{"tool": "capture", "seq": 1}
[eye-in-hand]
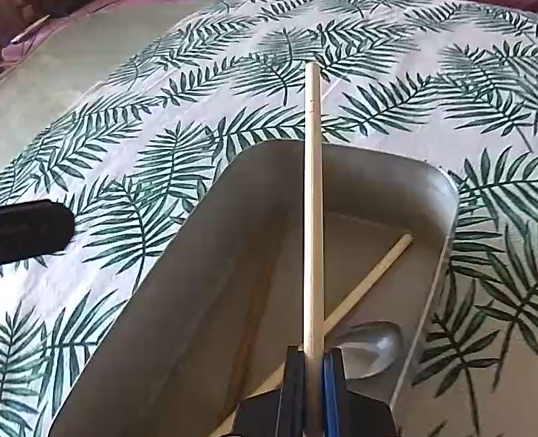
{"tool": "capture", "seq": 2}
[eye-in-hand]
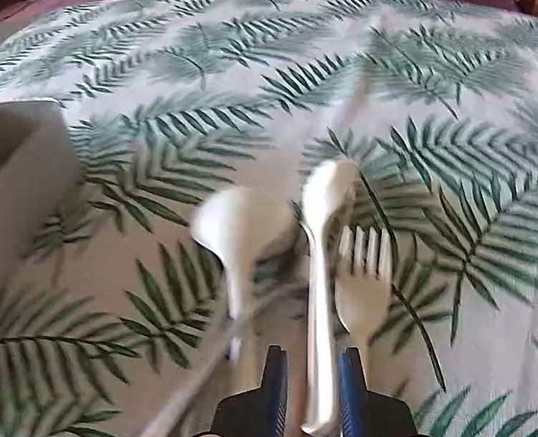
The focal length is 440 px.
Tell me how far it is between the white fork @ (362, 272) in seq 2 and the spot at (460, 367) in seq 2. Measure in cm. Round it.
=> The vector from the white fork @ (362, 272) in seq 2 to the spot at (460, 367) in seq 2 has a length of 6 centimeters.
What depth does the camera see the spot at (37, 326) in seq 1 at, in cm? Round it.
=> The z-distance from the camera to the spot at (37, 326) in seq 1 is 26 centimeters.
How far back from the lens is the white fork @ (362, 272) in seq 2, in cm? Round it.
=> The white fork @ (362, 272) in seq 2 lies at roughly 20 centimeters from the camera.
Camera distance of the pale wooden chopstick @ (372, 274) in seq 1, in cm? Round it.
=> The z-distance from the camera to the pale wooden chopstick @ (372, 274) in seq 1 is 23 centimeters.
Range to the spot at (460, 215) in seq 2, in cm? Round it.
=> The camera sees the spot at (460, 215) in seq 2 at a depth of 23 centimeters.
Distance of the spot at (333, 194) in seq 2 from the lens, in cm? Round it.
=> The camera is separated from the spot at (333, 194) in seq 2 by 21 centimeters.
